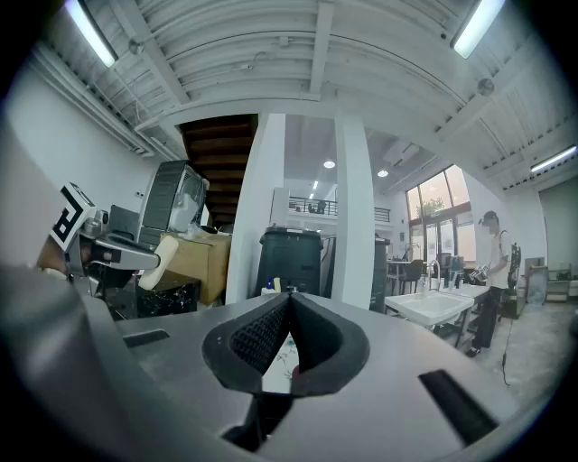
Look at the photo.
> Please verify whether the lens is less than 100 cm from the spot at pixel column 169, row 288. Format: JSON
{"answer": true}
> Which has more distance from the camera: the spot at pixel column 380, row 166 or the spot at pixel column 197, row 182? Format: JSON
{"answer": "spot at pixel column 380, row 166"}
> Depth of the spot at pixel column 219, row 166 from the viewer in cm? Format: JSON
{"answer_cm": 222}
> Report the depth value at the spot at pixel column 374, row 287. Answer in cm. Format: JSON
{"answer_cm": 116}
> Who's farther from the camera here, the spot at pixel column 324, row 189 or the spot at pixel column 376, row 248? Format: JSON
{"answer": "spot at pixel column 324, row 189"}
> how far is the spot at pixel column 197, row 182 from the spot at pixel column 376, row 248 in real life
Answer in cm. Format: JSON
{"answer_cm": 229}
